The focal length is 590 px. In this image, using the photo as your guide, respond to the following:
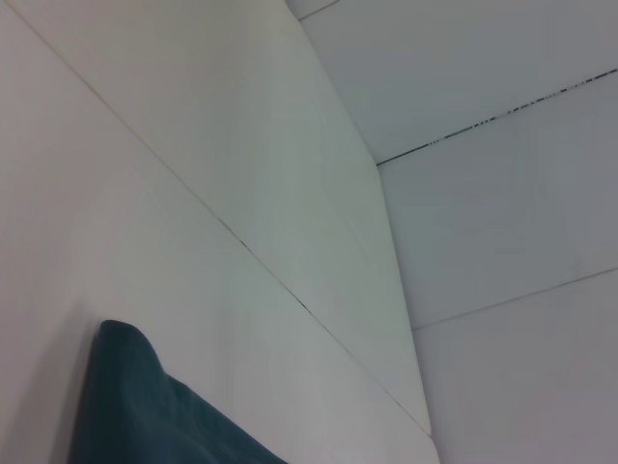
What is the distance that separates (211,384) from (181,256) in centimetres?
8.3

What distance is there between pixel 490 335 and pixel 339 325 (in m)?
0.424

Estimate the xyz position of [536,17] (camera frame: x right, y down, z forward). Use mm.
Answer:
(391, -366, 995)

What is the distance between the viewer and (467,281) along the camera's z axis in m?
1.035

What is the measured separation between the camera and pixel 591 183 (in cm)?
101.4

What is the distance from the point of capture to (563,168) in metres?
1.051

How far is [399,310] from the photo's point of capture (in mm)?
991

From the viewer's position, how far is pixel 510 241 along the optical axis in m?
1.034

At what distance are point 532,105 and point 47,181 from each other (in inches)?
40.95

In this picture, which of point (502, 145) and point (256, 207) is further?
point (502, 145)

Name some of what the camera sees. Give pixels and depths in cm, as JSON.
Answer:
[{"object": "blue shirt", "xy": [146, 412], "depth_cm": 29.1}]

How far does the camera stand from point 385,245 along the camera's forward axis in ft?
3.495

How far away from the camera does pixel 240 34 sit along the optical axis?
67.0 centimetres

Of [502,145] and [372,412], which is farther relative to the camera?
[502,145]

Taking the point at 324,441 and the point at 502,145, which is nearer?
the point at 324,441

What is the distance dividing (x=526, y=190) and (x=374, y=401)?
1.874 ft

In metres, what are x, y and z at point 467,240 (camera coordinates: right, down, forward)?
(0.300, 0.007, 1.073)

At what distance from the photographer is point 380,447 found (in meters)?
0.645
